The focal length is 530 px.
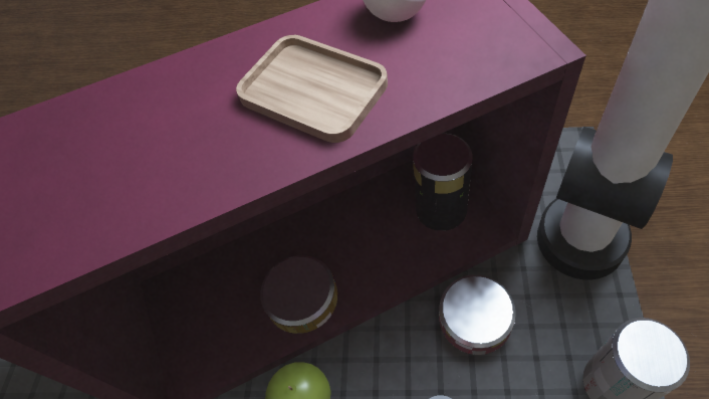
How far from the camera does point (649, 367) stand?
0.457m

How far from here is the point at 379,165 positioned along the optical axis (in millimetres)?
708

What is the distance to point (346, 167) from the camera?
38.5cm

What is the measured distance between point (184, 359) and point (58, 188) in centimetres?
29.9

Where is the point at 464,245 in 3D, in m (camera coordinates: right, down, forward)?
(0.137, 0.057, 0.655)

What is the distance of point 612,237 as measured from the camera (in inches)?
23.48

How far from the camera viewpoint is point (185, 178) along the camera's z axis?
387mm

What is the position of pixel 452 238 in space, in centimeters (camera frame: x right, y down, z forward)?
(12.3, 4.9, 66.2)

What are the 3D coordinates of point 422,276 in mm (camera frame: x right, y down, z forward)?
(82, 93, 641)

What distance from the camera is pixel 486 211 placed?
2.217 ft

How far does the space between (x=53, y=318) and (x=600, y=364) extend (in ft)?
1.587

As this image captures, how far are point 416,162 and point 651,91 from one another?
24.7cm

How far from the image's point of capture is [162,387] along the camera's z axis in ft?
1.978

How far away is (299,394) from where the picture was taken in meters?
0.546

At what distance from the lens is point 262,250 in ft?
2.256
